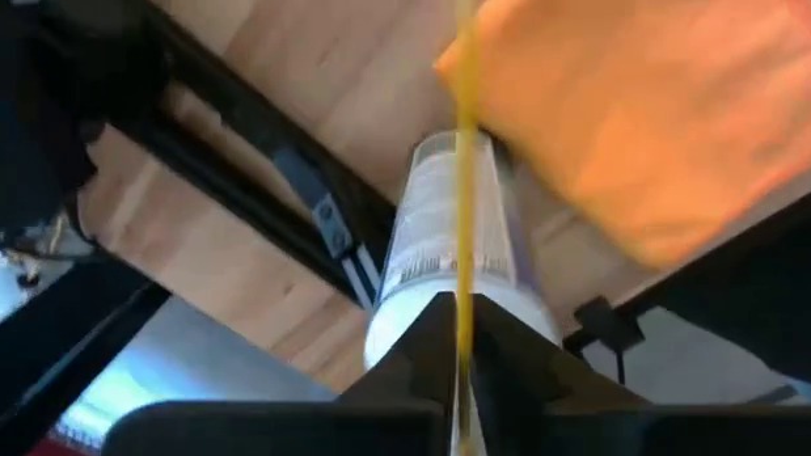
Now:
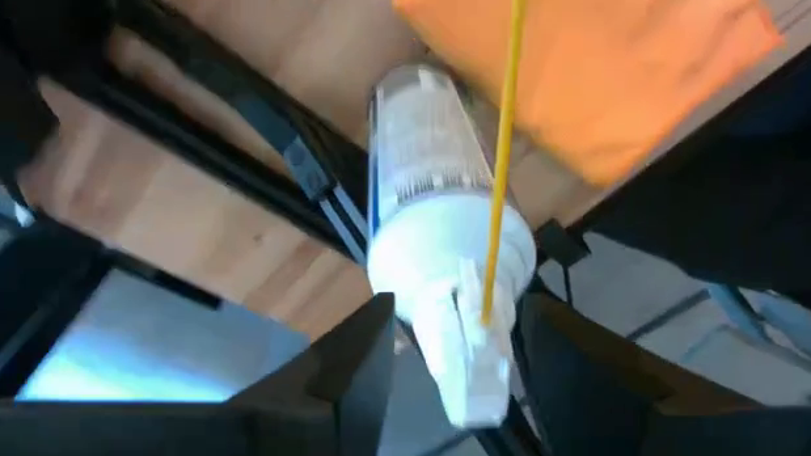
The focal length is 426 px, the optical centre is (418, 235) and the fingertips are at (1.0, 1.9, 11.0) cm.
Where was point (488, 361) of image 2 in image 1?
out of view
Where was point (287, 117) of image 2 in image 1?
[321, 175]
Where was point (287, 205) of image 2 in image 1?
[314, 256]
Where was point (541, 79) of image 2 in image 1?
[592, 149]
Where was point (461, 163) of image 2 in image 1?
[477, 243]
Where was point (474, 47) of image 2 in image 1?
[520, 113]
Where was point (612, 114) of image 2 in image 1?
[673, 190]
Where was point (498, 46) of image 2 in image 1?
[547, 112]
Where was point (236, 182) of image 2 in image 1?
[268, 234]
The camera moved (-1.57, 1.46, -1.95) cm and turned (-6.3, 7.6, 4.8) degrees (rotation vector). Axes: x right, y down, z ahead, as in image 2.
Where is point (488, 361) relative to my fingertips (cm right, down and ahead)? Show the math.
Match in image 1: out of view, so can't triangulate
Depth by eye ~ 13.0 cm
Right of the camera = (x - centre x) * depth / focal length = (488 - 418) * 13.0 / 426 = 2.1 cm
Down from the camera = (y - centre y) * depth / focal length = (361 - 235) * 13.0 / 426 = 3.8 cm
From the fingertips = (right, down, depth) - fingertips = (2.1, 3.8, 13.0) - (1.0, 1.9, 11.0) = (1.1, 1.9, 2.0) cm
Would the fingertips close on that exact spot? no
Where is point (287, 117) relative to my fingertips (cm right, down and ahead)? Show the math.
Match in image 1: (321, 175)
Lens distortion: small
Without the rotation = (321, 175) rotated by (6.3, -7.6, -4.8) degrees = (249, 134)
Shift in x = 249 - 287 = -38 px
Pixels from centre = 249 - 418 = -169 px
Depth = (focal length * move right - pixels from centre * move ahead) / shift = (426 * (-1.57) - (-169) * (-1.95)) / (-38) = (-668.82 - 329.55) / (-38) = -998.37 / (-38) = 26.3 cm
Right of the camera = (x - centre x) * depth / focal length = (287 - 418) * 26.3 / 426 = -8.1 cm
Down from the camera = (y - centre y) * depth / focal length = (117 - 235) * 26.3 / 426 = -7.3 cm
From the fingertips = (right, down, depth) - fingertips = (-8.1, -7.3, 26.3) - (1.0, 1.9, 11.0) = (-9.1, -9.2, 15.3) cm
Would the fingertips close on that exact spot? no
